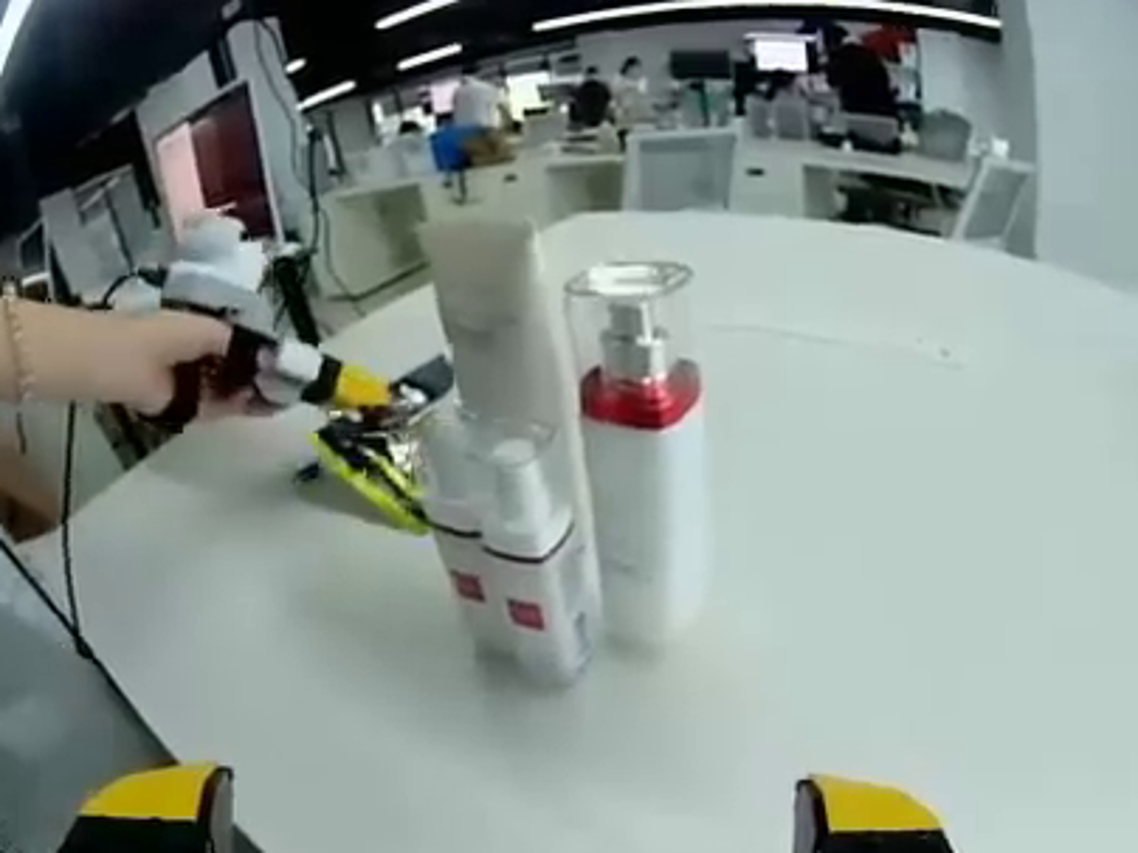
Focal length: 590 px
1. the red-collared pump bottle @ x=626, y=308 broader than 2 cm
Yep.
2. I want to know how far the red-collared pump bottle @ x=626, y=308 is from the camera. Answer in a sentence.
The estimated depth of the red-collared pump bottle @ x=626, y=308 from the camera is 17.7 cm.
